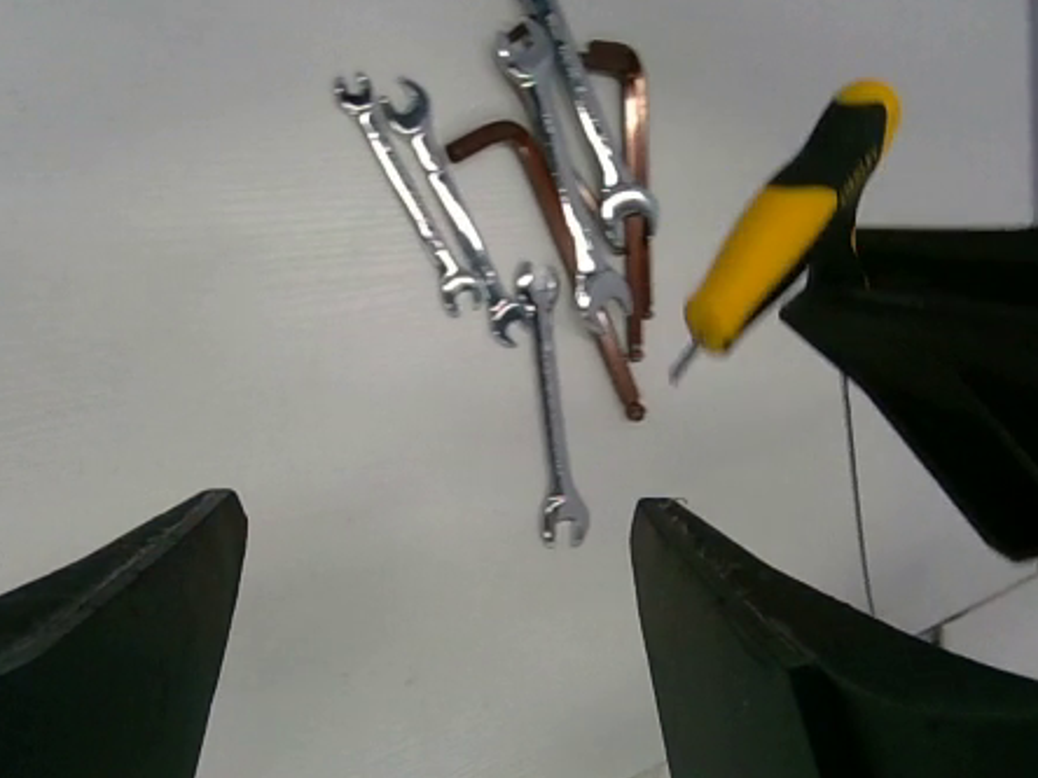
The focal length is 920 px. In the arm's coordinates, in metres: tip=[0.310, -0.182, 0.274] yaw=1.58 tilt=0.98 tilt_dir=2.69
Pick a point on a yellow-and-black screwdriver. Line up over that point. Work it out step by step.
Yellow-and-black screwdriver: at (812, 197)
Going straight down, the gripper lands at: (111, 425)
Offset right in the picture ≈ 0.077 m
Offset up in the picture ≈ 0.057 m
Picture right, in the arm's axes = (cos(yaw), sin(yaw)) = (cos(1.58), sin(1.58)) = (-0.009, 1.000)
Picture up, in the arm's axes = (-sin(yaw), cos(yaw)) = (-1.000, -0.009)
Move = offset right × picture right + offset up × picture up = 0.077 × (-0.009, 1.000) + 0.057 × (-1.000, -0.009) = (-0.058, 0.076) m
Target = tip + move = (0.310, -0.182) + (-0.058, 0.076) = (0.252, -0.106) m
Length of the move = √((-0.058)² + 0.076²) = 0.096 m
Already lined up (within 0.02 m)? 0.096 ≥ 0.02, so no
